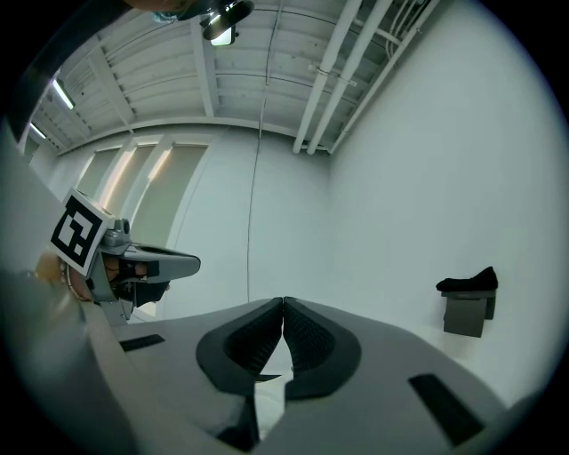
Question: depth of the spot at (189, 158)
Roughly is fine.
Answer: 1.6 m

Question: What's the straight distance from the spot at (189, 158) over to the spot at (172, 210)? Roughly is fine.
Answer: 0.8 m

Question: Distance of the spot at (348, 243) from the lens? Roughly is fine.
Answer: 1.0 m

